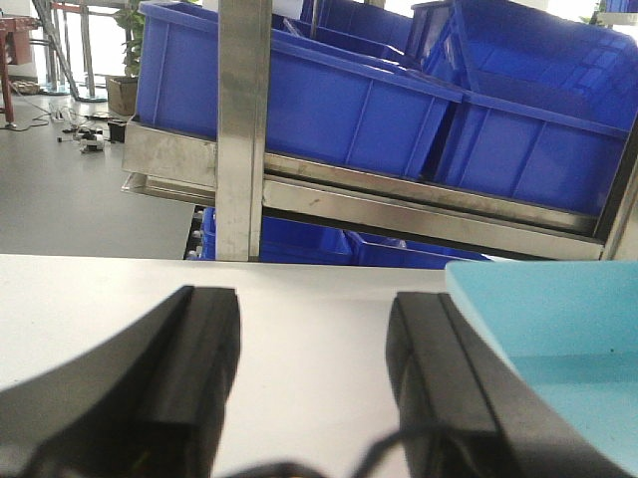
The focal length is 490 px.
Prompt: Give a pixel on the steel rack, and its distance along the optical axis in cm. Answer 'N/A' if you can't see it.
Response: 399,204, 74 centimeters

